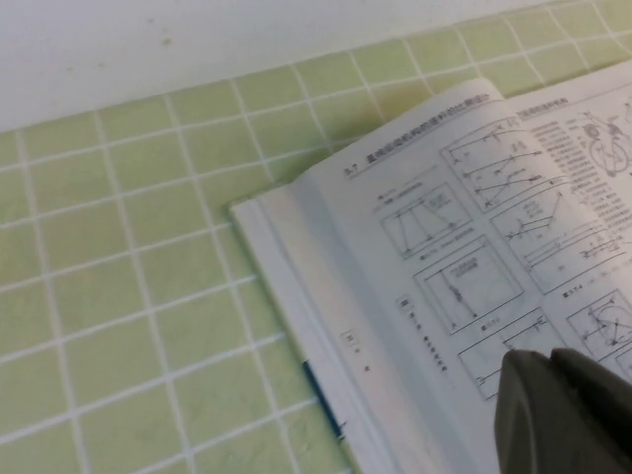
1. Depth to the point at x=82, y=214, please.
Roughly 0.384 meters.
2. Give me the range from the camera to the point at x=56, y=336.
0.340 meters or so.
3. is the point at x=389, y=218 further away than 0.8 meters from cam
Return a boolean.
False
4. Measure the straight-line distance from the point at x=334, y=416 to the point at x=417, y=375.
Around 0.052 meters, point to point.
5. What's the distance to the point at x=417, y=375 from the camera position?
0.336 meters.
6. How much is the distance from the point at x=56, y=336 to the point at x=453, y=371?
Estimated: 0.224 meters.
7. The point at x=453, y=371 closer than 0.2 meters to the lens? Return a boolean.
False
